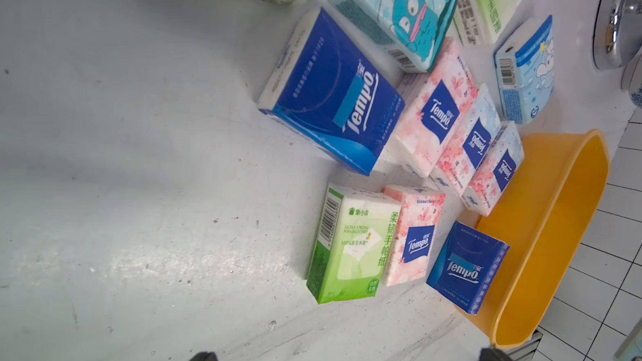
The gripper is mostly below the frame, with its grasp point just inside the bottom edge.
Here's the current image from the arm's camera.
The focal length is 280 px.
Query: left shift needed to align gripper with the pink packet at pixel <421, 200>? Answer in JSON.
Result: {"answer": false}
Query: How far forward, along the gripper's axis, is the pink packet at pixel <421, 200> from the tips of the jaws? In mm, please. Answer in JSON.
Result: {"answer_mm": 124}
